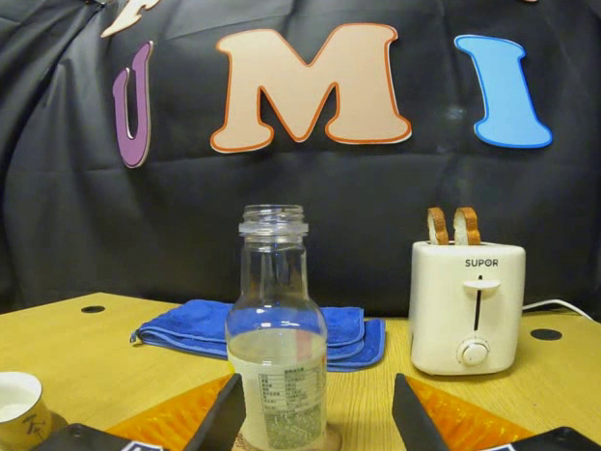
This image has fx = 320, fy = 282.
Q1. Could you tell me how far apart the white toaster seen at [467, 309] and the folded blue towel seen at [193, 327] really are? Use a full sentence.
A1. The estimated distance from the folded blue towel seen at [193, 327] to the white toaster seen at [467, 309] is 36.3 cm.

Q2. Estimate depth: the white toaster seen at [467, 309]. Use a full sentence.
A2. The camera sees the white toaster seen at [467, 309] at a depth of 26.1 cm.

Q3. How far back from the lens is the folded blue towel seen at [193, 327]? Use a full sentence.
A3. The folded blue towel seen at [193, 327] appears at a camera distance of 40.9 cm.

Q4. What margin of depth does pixel [115, 236] have over pixel [332, 363]? Use a full sentence.
A4. The depth of pixel [115, 236] minus the depth of pixel [332, 363] comes out to 34.1 cm.

Q5. Would pixel [85, 384] be farther from the viewpoint than pixel [103, 324]? True or false?
A5. False

Q6. Estimate the real-world distance between pixel [103, 324] and pixel [115, 236]. Use a full sentence.
A6. Pixel [115, 236] lies at a distance from pixel [103, 324] of about 28.7 cm.

